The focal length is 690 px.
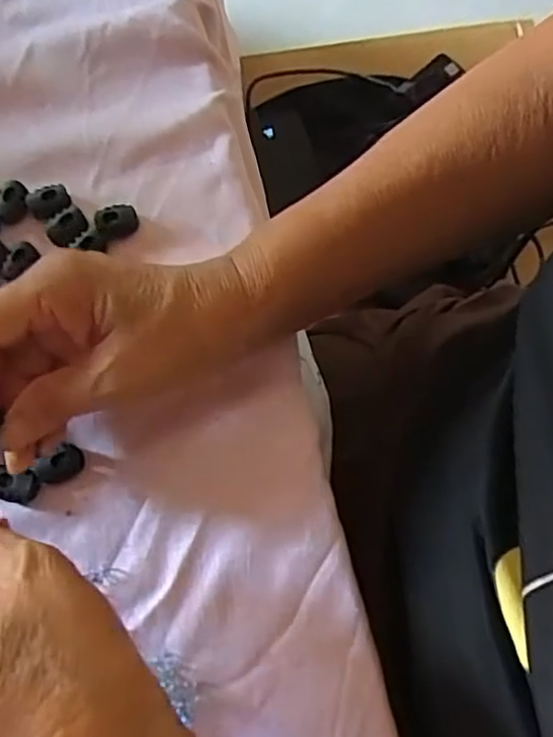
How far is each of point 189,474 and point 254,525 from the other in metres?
0.039

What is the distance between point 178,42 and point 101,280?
18.2cm

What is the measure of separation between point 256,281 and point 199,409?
0.074 metres

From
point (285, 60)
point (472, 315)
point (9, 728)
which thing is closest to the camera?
point (9, 728)

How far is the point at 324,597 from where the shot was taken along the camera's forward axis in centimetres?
30.9

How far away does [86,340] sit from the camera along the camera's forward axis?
276mm

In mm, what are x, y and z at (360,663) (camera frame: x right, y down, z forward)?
(37, 129, 303)

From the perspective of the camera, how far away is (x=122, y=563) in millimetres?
313

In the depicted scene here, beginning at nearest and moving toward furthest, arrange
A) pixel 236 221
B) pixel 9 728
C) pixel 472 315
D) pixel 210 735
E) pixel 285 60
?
pixel 9 728 → pixel 210 735 → pixel 236 221 → pixel 472 315 → pixel 285 60

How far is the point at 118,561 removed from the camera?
1.029ft

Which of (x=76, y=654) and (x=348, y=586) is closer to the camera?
(x=76, y=654)

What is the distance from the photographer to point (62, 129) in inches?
14.67

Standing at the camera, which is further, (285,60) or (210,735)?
(285,60)

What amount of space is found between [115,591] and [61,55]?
290 mm

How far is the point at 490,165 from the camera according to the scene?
309 millimetres

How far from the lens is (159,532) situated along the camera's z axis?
1.041ft

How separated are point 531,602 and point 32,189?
30.8cm

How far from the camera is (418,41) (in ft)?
2.205

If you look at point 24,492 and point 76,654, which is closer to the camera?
point 76,654

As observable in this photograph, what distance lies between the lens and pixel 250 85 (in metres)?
0.660

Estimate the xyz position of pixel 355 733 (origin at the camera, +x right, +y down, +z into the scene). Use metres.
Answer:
(0.034, 0.156, 0.296)

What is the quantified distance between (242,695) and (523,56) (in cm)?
31.4

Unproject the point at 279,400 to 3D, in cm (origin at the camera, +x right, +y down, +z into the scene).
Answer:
(0.1, 1.5, 33.1)
